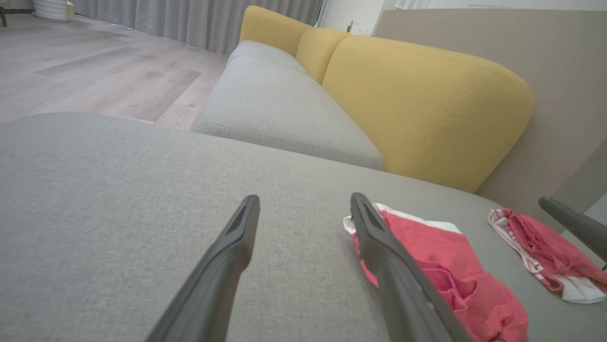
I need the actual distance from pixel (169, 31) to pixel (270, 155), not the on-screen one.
Somewhere around 3.666 meters.
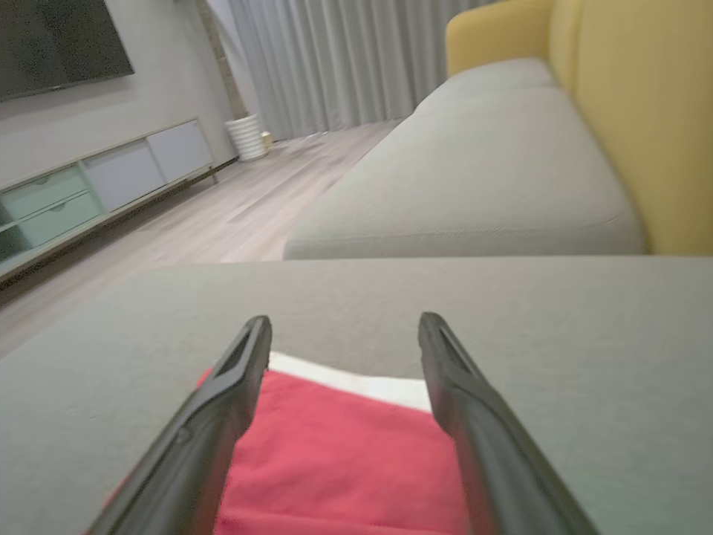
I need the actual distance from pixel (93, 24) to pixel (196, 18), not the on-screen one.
Somewhere around 1.102 meters.
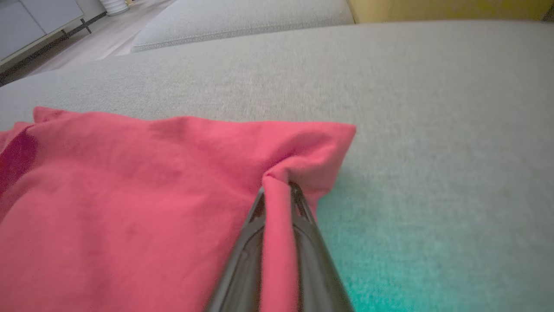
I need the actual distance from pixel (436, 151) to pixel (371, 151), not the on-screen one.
Somewhere around 0.037 meters.
